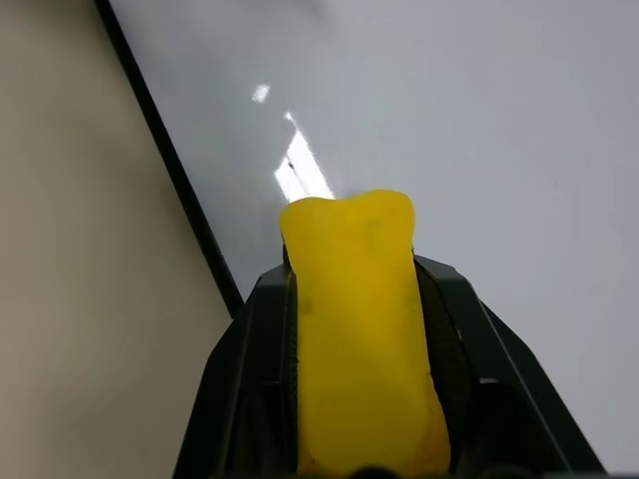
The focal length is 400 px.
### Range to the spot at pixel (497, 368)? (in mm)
61 mm

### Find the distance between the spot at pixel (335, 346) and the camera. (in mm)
74 mm

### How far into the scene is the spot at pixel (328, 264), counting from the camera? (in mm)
85 mm

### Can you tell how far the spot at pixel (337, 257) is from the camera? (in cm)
8.6 cm

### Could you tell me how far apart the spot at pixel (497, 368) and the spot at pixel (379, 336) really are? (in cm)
2.1 cm

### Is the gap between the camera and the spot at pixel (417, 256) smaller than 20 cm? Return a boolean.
True

